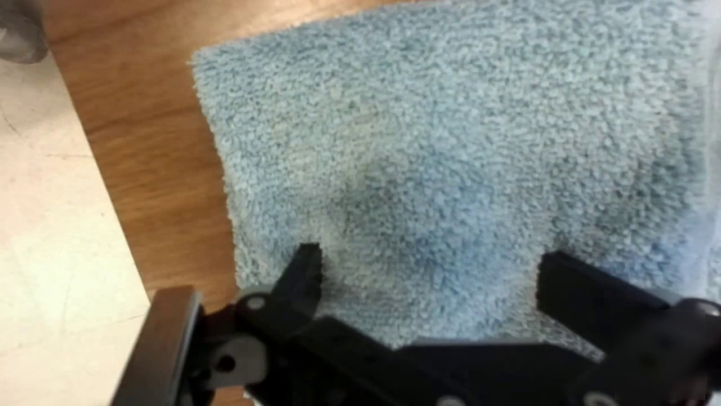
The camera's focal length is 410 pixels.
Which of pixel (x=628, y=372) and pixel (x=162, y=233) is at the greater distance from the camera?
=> Pixel (x=162, y=233) is further.
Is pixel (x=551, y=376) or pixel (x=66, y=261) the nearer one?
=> It looks like pixel (x=551, y=376) is nearer.
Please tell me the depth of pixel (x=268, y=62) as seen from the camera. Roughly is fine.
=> 14 centimetres.
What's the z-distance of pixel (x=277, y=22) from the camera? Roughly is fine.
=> 14 centimetres, roughly.
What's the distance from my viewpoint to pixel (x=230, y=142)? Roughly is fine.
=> About 15 centimetres from the camera.
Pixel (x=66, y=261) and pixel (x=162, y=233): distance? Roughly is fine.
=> Approximately 95 centimetres.
